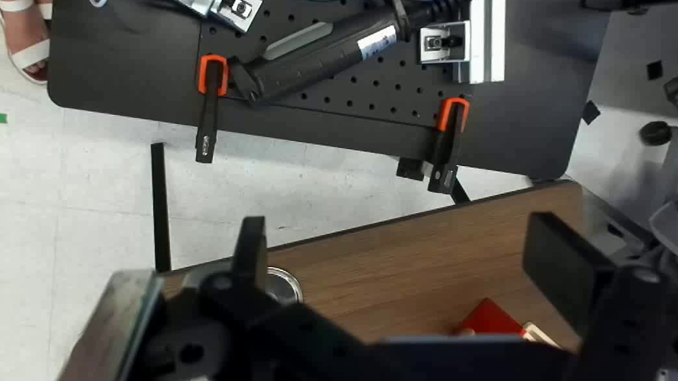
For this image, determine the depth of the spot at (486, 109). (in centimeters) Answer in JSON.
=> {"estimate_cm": 56.8}
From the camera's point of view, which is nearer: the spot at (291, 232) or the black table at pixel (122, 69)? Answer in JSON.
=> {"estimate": "black table at pixel (122, 69)"}
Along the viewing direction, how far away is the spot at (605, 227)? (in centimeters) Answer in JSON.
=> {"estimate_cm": 146.6}
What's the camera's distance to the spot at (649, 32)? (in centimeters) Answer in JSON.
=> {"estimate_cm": 141.0}
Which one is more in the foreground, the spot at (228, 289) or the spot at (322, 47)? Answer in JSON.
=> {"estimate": "spot at (228, 289)"}
